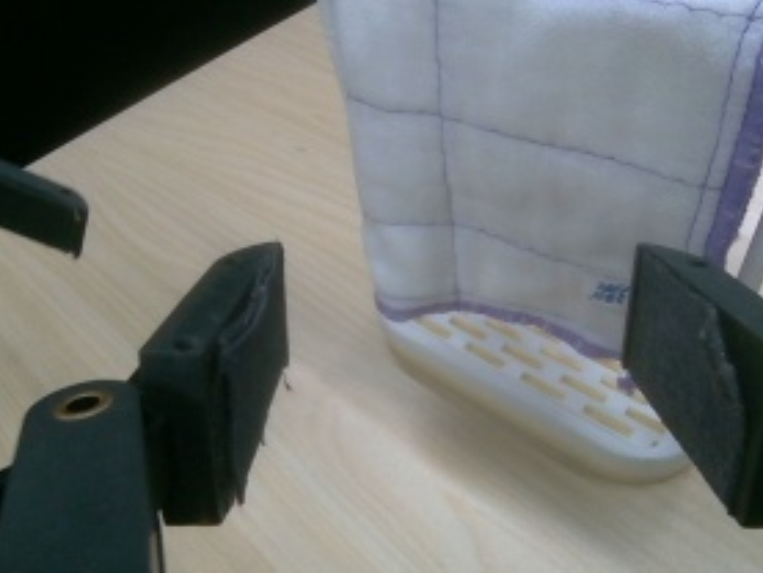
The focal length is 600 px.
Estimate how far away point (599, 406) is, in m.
0.265
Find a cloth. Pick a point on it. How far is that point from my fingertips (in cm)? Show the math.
Where the fingertips would meet: at (448, 288), depth ≈ 11.2 cm
Cloth: at (549, 119), depth ≈ 17.2 cm
Forward = object depth - fingertip depth = 17.2 - 11.2 = 6.0 cm
Right of the fingertips ≈ 3.4 cm
Down from the fingertips ≈ -4.4 cm
Straight-line distance = √(forward² + right² + down²) = √(6.0² + 3.4² + (-4.4)²) = 8.2 cm
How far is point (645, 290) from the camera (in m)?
0.096
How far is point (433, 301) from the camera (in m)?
0.240
